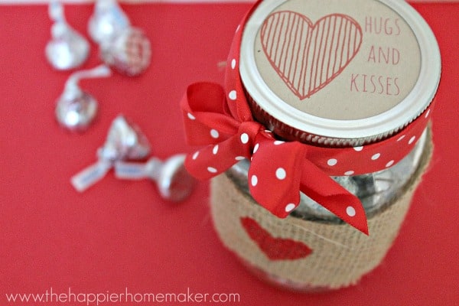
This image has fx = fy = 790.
For the silver foil candy at (161, 176), the width is 1.8 centimeters.
The longest visible dimension of the ribbon bow at (263, 153) is 8.3 centimeters.
Between the silver foil candy at (161, 176) and the ribbon tail at (333, 196), the distance is 13.6 centimeters.
Along its longest axis, the burlap wrap at (320, 237) measures 7.8 centimeters.
The estimated length of the silver foil candy at (161, 176) is 4.3 centimeters.
